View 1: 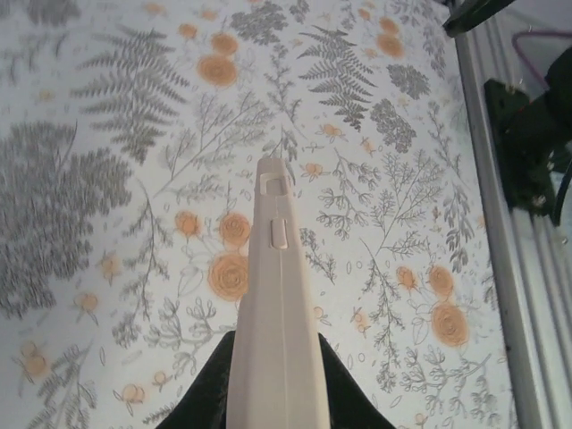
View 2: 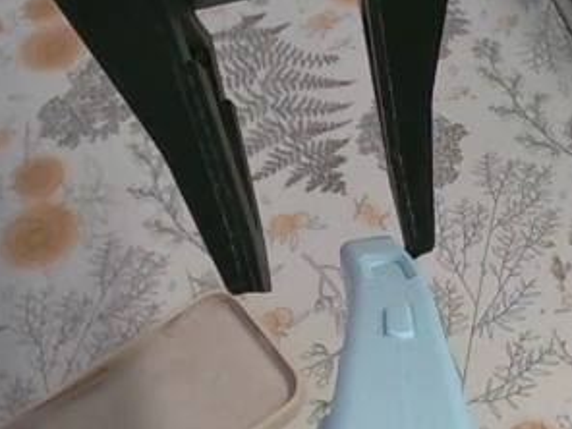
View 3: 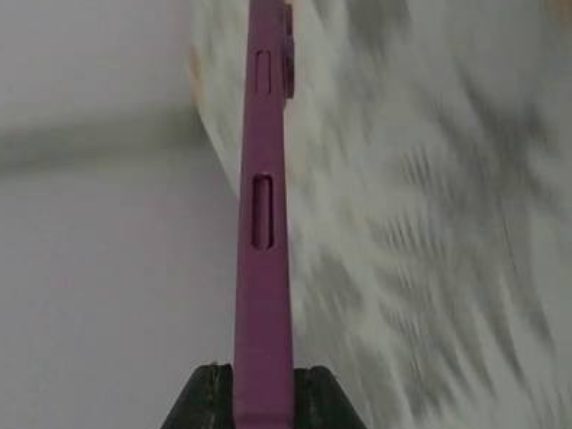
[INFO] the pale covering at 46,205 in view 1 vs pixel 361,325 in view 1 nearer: the pale covering at 46,205 in view 1
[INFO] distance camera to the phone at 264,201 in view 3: 9.8 cm
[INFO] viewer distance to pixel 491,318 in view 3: 22.9 cm
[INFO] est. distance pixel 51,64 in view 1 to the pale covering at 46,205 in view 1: 13.8 cm
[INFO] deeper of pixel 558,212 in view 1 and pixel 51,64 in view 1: pixel 558,212 in view 1
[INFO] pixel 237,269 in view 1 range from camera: 30.7 cm
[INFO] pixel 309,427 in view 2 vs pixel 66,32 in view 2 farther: pixel 66,32 in view 2
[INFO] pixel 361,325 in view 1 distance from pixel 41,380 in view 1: 23.4 cm
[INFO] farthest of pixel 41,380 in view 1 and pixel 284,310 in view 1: pixel 41,380 in view 1
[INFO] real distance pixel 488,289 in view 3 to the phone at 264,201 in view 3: 15.3 cm
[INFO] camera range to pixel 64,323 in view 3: 43.1 cm
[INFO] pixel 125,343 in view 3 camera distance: 43.0 cm
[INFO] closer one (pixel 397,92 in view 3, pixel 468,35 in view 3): pixel 468,35 in view 3
